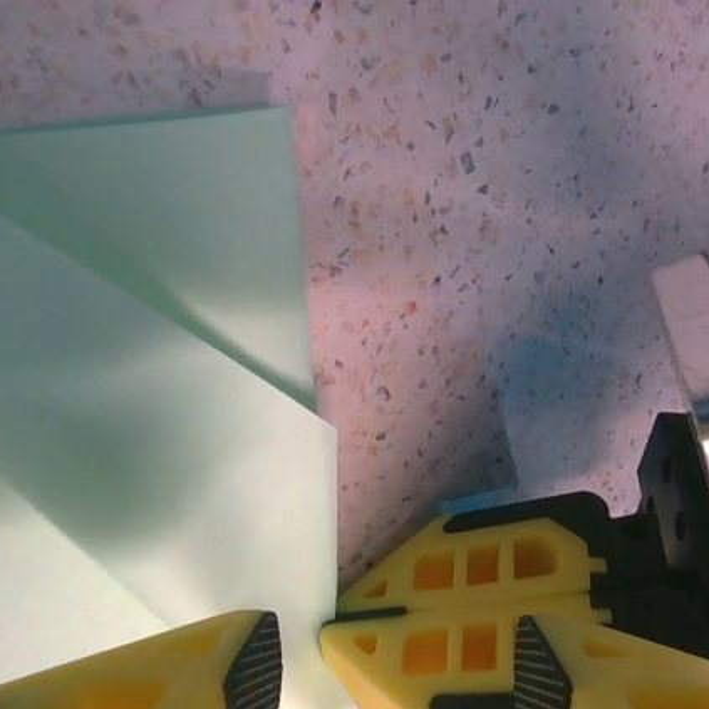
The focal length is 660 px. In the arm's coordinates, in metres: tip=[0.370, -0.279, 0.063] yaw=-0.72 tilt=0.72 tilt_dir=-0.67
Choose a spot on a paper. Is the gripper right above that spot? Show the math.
Paper: at (71, 419)
Going straight down, the gripper lands at: (232, 495)
Gap right in the image ≈ -0.025 m
Gap up in the image ≈ 0.024 m
Image right, in the arm's axes = (cos(yaw), sin(yaw)) = (cos(-0.72), sin(-0.72)) = (0.752, -0.659)
Image up, in the arm's axes = (-sin(yaw), cos(yaw)) = (0.659, 0.752)
Move = gap right * image right + gap up * image up = -0.025 * (0.752, -0.659) + 0.024 * (0.659, 0.752) = (-0.003, 0.035) m
New position = tip + move = (0.370, -0.279) + (-0.003, 0.035) = (0.367, -0.244) m
Length of the move = sqrt((-0.003)^2 + 0.035^2) = 0.035 m
Lined up (within 0.02 m)? 0.035 >= 0.02, so no
